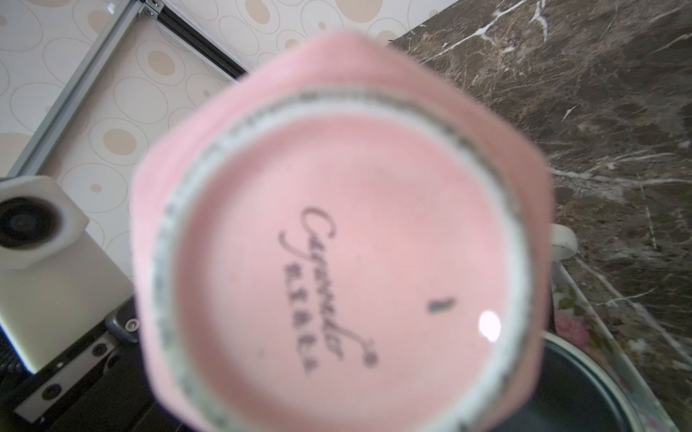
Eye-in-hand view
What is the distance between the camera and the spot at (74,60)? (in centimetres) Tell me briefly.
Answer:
Close to 51.7 cm.
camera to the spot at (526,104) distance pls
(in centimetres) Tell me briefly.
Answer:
Around 27.6 cm.
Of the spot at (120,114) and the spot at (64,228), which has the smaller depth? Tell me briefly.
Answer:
Closer: the spot at (64,228)
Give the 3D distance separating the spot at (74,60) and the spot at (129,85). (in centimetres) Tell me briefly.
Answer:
I'd say 9.0 cm.
